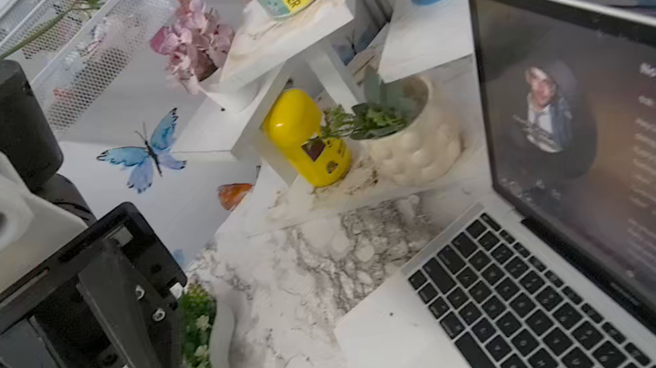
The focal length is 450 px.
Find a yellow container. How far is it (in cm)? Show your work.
Pixel: (319, 158)
Edges: (277, 100), (338, 179)
Apparent size = sqrt((338 - 277)^2 + (179 - 100)^2) = 100 px
Real size: about 12.6 cm
Distance from the camera = focal length * real size / apparent size = 450 * 12.6 / 100 = 56.7 cm
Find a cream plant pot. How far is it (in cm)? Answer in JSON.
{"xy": [417, 153], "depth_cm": 46.9}
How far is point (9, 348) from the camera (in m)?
0.19
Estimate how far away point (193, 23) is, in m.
0.49
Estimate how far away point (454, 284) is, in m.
0.42
